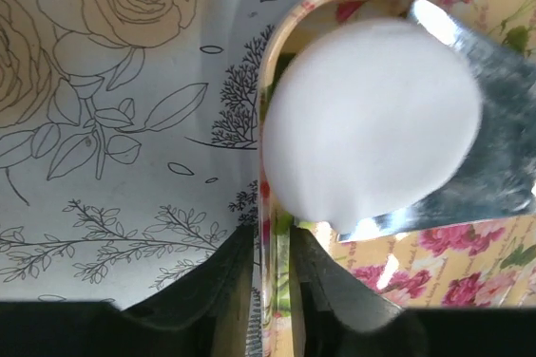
Q: What's the grasp width for the white round dumpling wrapper @ (372, 122) (mm)? Tell me briefly.
A: Edge to edge, the white round dumpling wrapper @ (372, 122) spans 58 mm.
Q: How far away does the white round dumpling wrapper @ (372, 122) sit from the point where this was shot (mm)? Tell me briefly.
A: The white round dumpling wrapper @ (372, 122) has a depth from the camera of 103 mm.
